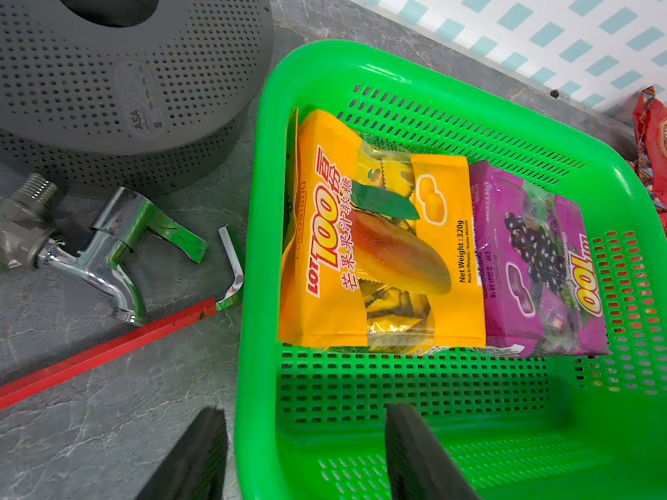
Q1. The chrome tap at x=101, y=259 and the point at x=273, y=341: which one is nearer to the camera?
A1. Looks like the point at x=273, y=341.

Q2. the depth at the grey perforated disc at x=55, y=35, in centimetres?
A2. I'd estimate 16.3 cm.

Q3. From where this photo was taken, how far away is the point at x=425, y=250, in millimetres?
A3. It's roughly 252 mm from the lens.

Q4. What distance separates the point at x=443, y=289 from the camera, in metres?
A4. Close to 0.250 m.

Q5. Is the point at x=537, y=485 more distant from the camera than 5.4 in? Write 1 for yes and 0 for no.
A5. 1

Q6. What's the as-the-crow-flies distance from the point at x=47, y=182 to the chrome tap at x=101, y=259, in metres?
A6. I get 0.055 m.

